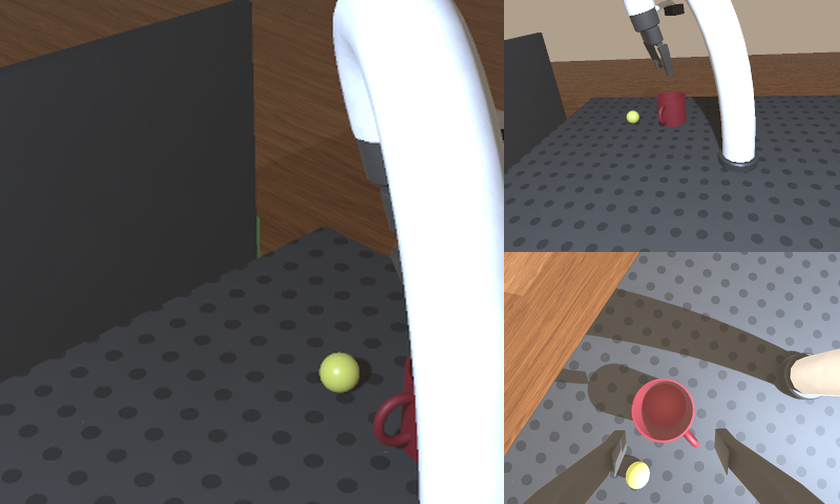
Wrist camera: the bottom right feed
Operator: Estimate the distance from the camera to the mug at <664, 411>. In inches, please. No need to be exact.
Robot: 12 in
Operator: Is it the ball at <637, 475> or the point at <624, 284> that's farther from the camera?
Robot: The point at <624, 284>
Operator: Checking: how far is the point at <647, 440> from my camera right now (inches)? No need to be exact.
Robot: 11 in
